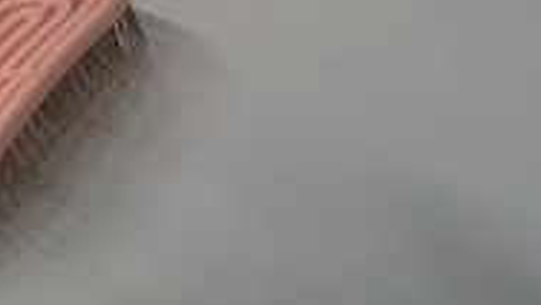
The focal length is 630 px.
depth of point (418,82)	7.9in
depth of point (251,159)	7.5in
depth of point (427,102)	7.7in
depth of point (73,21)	7.2in
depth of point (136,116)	8.1in
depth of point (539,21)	8.3in
